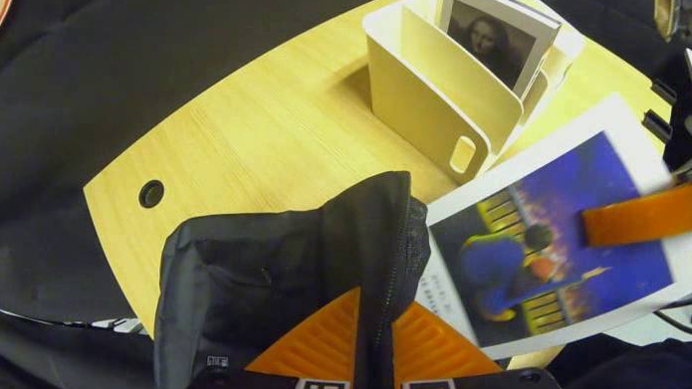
[INFO] distance camera to point (390, 32): 0.394 metres
[INFO] distance camera to point (471, 109): 0.423 metres
[INFO] distance camera to point (503, 80): 0.385 metres
[INFO] distance camera to point (154, 97): 0.480 metres
